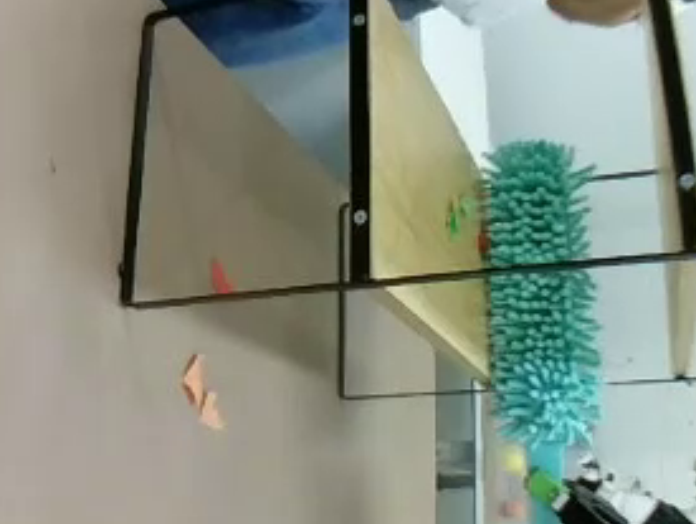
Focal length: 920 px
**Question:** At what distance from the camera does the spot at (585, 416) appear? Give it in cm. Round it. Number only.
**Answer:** 81

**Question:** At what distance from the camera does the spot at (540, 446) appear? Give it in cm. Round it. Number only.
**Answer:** 79

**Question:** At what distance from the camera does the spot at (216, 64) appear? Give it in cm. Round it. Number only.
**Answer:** 70

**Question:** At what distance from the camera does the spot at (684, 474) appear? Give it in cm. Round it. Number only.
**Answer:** 337

